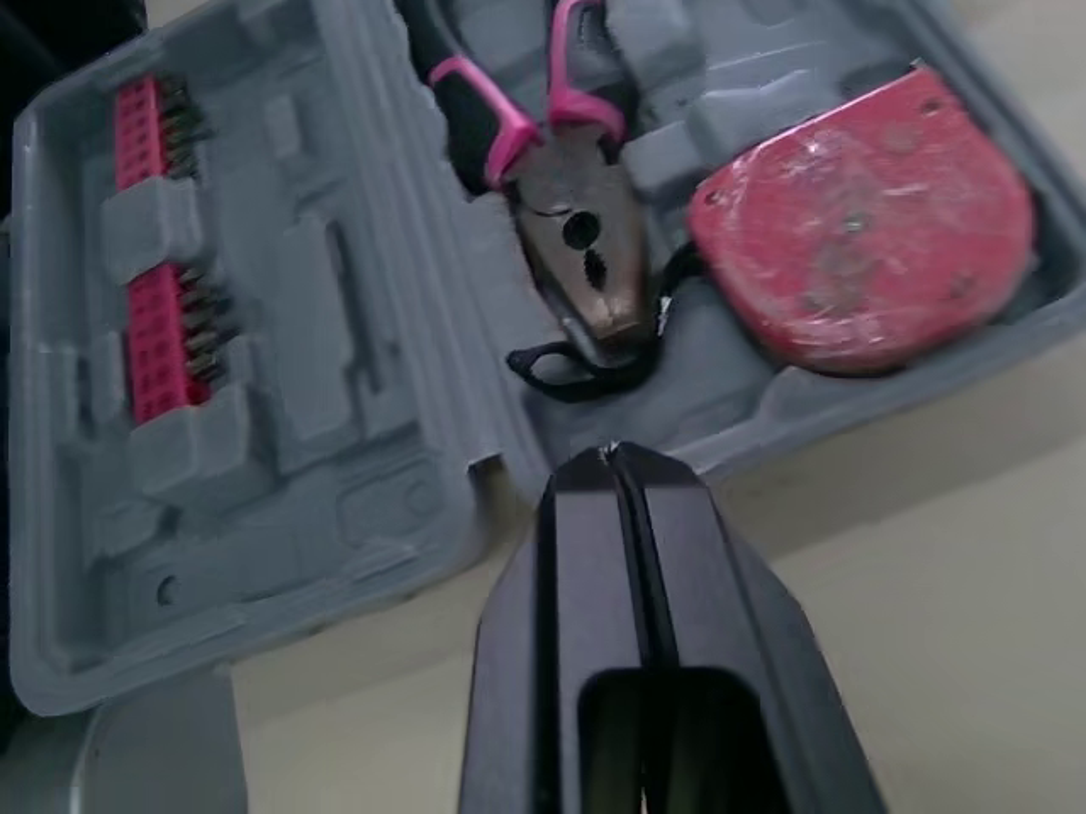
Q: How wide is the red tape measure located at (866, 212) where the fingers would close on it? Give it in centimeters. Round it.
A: Just about 5 centimeters.
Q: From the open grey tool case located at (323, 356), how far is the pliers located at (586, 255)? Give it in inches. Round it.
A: Best guess: 3 inches.
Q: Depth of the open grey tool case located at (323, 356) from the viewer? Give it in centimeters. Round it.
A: 16 centimeters.
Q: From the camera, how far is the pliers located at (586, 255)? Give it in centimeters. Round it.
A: 15 centimeters or so.
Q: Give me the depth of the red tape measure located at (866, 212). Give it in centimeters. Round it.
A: Depth: 12 centimeters.
